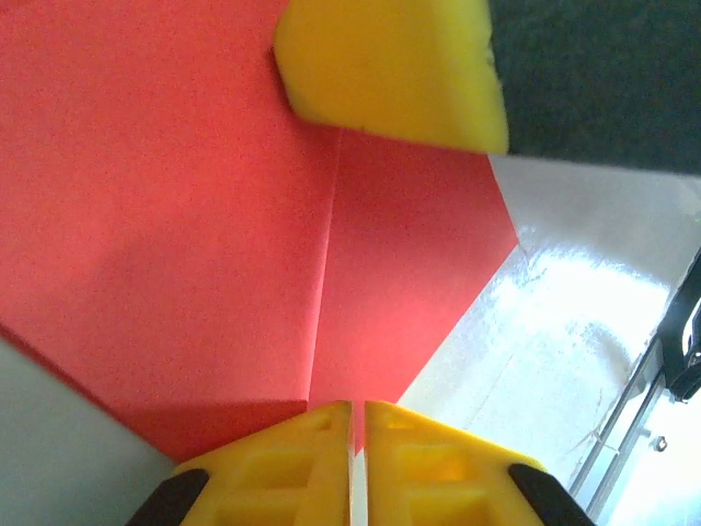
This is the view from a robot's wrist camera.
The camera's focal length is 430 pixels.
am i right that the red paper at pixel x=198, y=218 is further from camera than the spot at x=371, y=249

no

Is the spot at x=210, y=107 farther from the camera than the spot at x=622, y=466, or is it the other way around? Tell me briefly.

Looks like the spot at x=622, y=466.

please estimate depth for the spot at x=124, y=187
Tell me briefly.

6.3 cm.

